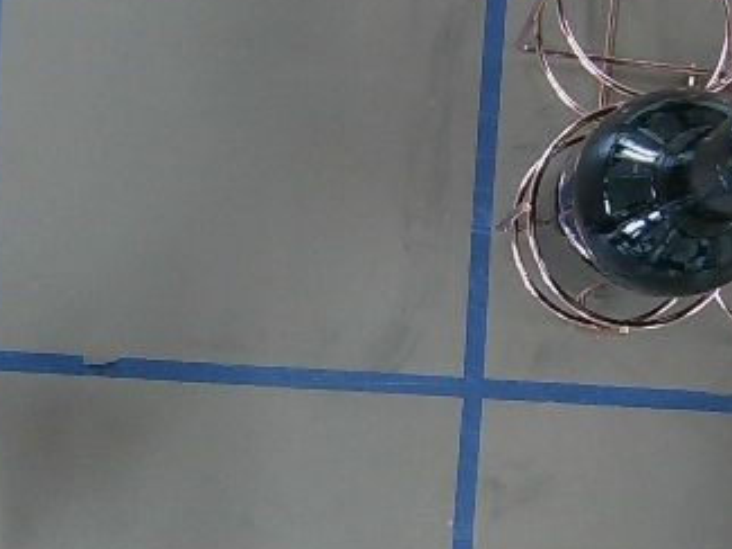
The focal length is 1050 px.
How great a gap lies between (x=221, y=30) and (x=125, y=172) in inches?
3.25

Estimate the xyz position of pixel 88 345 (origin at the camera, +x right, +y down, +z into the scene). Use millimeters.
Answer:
(-134, 35, 517)

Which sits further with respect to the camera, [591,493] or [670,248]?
[591,493]

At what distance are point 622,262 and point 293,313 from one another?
20.2cm

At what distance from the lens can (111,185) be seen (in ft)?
1.70

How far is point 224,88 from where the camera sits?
0.52m

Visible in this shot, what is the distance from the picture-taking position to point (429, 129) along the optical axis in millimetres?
516

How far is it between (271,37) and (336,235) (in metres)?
0.10

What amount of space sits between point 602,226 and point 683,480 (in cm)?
20.7

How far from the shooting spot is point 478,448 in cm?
50.9

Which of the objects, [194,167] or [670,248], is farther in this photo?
[194,167]

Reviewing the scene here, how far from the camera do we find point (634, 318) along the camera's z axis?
1.570 feet

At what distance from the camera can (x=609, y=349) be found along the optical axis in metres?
0.51

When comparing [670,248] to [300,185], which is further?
[300,185]

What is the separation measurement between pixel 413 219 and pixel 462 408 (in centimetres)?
9.6

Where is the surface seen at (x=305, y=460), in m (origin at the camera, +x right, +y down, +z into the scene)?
(-0.030, 0.091, 0.511)

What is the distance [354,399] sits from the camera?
1.678 ft

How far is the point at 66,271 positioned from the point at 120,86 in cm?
9.2

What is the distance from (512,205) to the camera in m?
0.51

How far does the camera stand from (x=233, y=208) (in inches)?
20.36

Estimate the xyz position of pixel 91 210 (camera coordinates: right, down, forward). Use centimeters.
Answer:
(-13.2, -3.0, 51.9)
